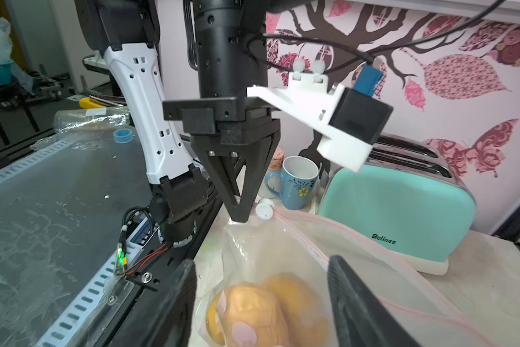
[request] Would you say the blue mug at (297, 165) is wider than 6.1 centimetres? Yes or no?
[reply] yes
